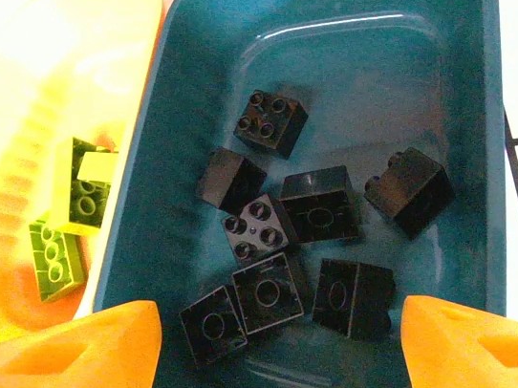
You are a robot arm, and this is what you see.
How far to go forward till I'm level with the smooth teal tray at pixel (462, 90)? Tell me briefly.
Answer:
Looks like 4.7 in.
how much do we translate the arm in the plane normal to the approach direction to target the smooth teal tray at pixel (462, 90)
Answer in a sentence.
Answer:
Jog 3.7 in to the right and 1.1 in up.
